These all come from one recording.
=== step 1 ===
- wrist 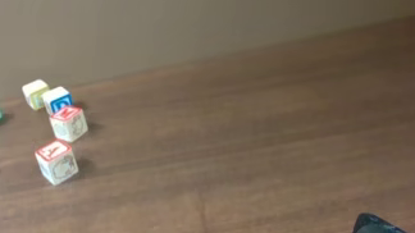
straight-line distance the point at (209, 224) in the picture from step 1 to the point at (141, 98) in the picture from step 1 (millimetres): 251
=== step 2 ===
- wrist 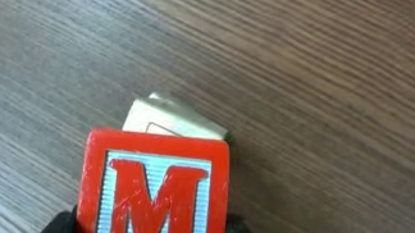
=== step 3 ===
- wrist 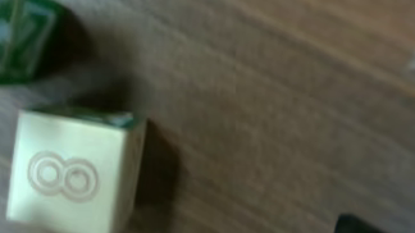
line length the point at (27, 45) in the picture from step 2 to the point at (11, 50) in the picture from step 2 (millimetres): 9
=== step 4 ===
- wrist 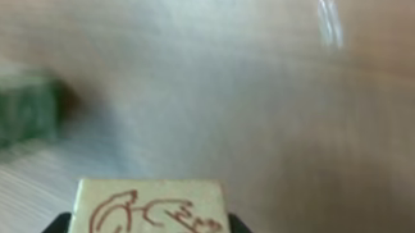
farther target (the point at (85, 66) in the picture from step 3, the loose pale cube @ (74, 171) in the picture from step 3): point at (85, 66) in the picture from step 3
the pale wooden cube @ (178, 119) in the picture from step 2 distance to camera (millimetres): 132
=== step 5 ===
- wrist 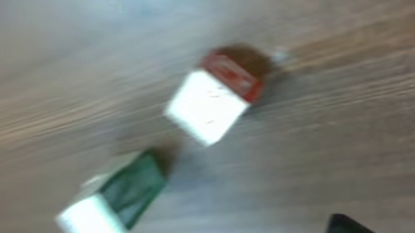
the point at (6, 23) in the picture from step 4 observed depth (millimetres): 175
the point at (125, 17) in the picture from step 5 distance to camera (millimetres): 236
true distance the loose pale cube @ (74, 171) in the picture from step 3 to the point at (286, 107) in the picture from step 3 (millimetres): 67
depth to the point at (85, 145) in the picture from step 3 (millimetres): 101
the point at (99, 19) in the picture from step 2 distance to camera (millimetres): 193
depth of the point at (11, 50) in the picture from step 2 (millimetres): 198
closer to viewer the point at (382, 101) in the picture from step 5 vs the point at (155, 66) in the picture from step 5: point at (382, 101) in the picture from step 5
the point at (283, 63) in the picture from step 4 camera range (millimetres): 122
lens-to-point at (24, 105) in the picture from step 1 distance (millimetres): 582
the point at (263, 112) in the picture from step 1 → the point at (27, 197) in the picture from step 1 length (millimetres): 275
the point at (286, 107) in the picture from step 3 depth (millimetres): 133
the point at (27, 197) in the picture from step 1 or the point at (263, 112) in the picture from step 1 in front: point at (27, 197) in the picture from step 1
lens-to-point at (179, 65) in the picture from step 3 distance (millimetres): 133
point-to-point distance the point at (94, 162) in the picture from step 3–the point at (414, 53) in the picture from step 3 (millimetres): 98
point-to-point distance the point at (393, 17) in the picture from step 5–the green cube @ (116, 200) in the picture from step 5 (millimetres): 168
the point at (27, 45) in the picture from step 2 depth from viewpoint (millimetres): 197
